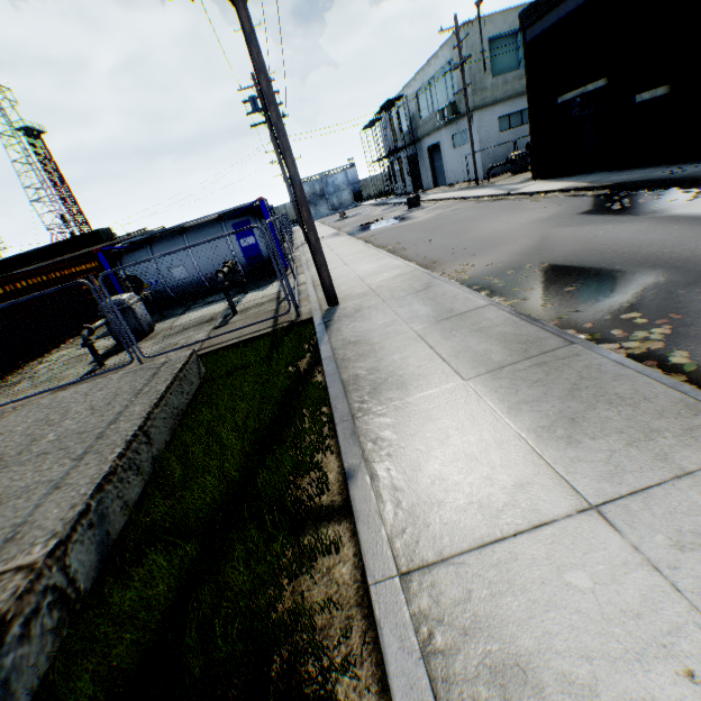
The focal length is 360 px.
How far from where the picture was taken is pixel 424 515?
2.63 m

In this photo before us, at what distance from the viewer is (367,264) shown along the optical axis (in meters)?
11.6

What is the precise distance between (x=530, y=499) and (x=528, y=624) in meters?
0.81

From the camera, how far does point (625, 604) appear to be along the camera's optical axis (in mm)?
1834

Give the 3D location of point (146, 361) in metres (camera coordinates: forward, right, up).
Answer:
(8.64, -4.92, -0.26)

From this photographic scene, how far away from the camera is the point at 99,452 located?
3.89 m

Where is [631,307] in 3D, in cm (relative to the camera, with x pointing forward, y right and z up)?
(487, 379, 58)

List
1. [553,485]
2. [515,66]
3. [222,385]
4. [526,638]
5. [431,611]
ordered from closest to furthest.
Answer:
[526,638]
[431,611]
[553,485]
[222,385]
[515,66]

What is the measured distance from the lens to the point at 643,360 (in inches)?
150

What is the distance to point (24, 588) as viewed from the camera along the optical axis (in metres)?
2.40

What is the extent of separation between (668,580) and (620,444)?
1036mm

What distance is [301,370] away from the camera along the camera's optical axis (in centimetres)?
603

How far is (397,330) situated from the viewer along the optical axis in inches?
233

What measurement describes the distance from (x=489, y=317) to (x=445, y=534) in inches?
145

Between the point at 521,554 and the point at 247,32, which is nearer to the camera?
the point at 521,554

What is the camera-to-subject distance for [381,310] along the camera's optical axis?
707 cm

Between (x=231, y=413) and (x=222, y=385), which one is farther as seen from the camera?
(x=222, y=385)

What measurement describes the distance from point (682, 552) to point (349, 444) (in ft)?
8.04

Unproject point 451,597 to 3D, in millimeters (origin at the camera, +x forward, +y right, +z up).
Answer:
(2090, 582, -1431)

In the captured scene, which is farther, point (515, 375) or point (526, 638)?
point (515, 375)

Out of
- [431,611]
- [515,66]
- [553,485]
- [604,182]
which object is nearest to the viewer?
[431,611]

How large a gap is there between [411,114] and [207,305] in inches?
1369

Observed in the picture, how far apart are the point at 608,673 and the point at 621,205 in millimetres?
11832
